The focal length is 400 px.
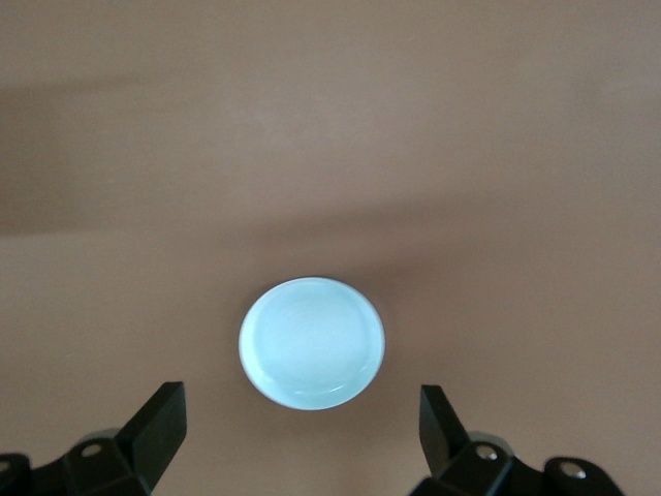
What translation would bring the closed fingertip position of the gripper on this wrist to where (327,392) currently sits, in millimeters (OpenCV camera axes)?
(4, 134, 380)

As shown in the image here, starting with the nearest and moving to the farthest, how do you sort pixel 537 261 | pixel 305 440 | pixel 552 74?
pixel 552 74
pixel 537 261
pixel 305 440

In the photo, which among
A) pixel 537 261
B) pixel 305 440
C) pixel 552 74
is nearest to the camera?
pixel 552 74

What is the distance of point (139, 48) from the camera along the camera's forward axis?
0.458 m

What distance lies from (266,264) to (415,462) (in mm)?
358

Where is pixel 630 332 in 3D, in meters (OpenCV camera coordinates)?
(0.406, 0.113, 0.541)

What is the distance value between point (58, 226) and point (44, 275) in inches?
2.67

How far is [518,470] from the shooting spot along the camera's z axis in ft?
0.338

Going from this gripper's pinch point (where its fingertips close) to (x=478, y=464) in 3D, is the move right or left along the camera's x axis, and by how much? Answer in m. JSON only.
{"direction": "right", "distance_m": 0.048}

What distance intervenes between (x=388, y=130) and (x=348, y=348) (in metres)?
0.285

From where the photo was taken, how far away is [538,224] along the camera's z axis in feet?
1.670

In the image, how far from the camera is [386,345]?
0.538m

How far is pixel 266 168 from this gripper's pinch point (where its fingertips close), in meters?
0.368

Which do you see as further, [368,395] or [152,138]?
[368,395]

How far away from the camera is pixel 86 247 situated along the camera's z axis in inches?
19.77

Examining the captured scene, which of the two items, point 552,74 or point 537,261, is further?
point 537,261

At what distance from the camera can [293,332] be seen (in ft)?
1.733

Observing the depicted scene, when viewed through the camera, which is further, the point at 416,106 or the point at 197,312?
the point at 197,312

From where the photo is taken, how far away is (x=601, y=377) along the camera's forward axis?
0.553m

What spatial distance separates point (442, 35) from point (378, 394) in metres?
0.463

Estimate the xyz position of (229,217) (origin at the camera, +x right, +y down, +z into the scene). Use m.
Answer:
(-0.129, -0.040, 0.499)

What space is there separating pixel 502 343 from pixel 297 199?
0.335 m

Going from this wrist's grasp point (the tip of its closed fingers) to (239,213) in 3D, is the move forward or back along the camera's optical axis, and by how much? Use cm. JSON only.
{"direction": "forward", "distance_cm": 33.4}

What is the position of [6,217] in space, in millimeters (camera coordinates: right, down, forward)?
(-406, -40, 493)

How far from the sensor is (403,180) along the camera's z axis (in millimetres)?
495

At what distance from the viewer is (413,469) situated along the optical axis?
0.575 metres

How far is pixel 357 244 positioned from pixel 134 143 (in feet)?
0.978
